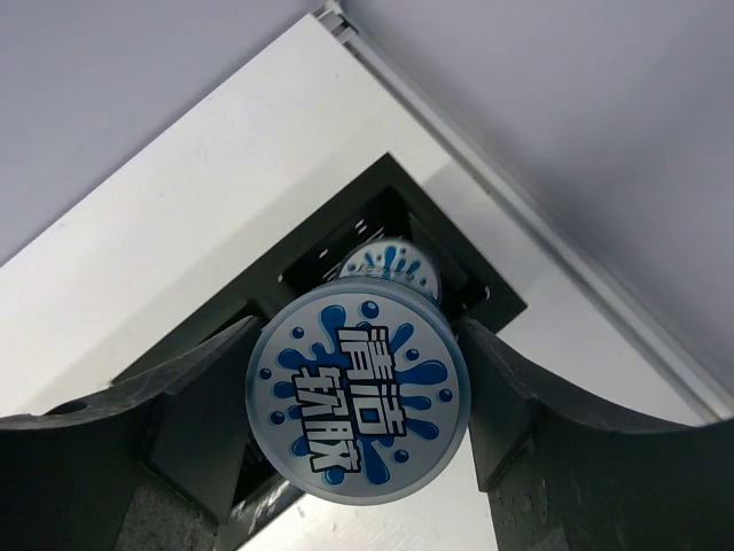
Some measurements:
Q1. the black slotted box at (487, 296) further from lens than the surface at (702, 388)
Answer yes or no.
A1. no

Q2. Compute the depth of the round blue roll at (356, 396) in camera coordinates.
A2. 117 mm

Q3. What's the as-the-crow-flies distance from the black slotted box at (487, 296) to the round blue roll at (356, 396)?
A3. 116 mm

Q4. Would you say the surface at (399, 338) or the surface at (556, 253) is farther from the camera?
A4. the surface at (556, 253)

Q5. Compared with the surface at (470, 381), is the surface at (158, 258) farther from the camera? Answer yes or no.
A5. yes

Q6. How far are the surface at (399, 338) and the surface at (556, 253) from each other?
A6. 279 mm

